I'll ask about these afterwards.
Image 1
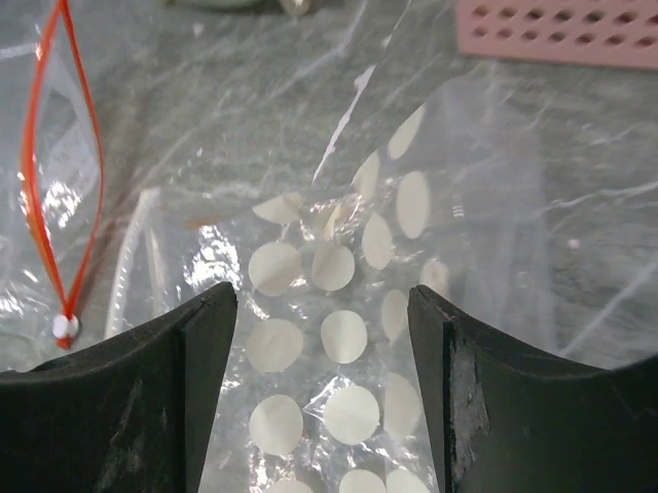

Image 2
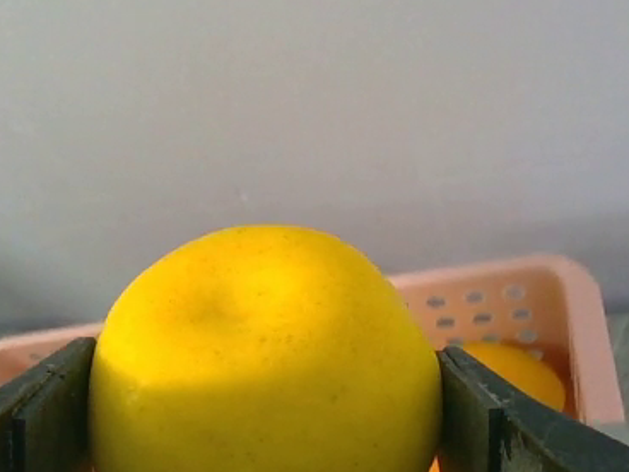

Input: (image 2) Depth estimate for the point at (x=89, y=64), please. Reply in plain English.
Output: In camera coordinates, the point at (x=89, y=64) has a depth of 25.3 centimeters.
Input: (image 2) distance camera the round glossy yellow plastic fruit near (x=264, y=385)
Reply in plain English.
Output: From the lens, the round glossy yellow plastic fruit near (x=264, y=385) is about 10.9 centimeters away.
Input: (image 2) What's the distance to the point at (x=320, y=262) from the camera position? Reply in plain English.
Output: Along the camera's viewing axis, the point at (x=320, y=262) is 13.2 centimeters out.
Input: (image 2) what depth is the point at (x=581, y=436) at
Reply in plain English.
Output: The point at (x=581, y=436) appears at a camera distance of 9.0 centimeters.
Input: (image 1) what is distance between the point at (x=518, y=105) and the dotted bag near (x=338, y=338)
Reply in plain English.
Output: The straight-line distance between the point at (x=518, y=105) and the dotted bag near (x=338, y=338) is 18.4 centimeters.
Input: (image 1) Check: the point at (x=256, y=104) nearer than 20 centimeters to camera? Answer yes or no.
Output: No
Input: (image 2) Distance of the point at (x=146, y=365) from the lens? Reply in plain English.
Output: Relative to the camera, the point at (x=146, y=365) sits at a depth of 11.4 centimeters.
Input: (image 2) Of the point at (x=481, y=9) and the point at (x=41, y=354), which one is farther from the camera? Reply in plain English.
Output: Ranking the point at (x=41, y=354) and the point at (x=481, y=9) by depth, the farther comes out as the point at (x=41, y=354).
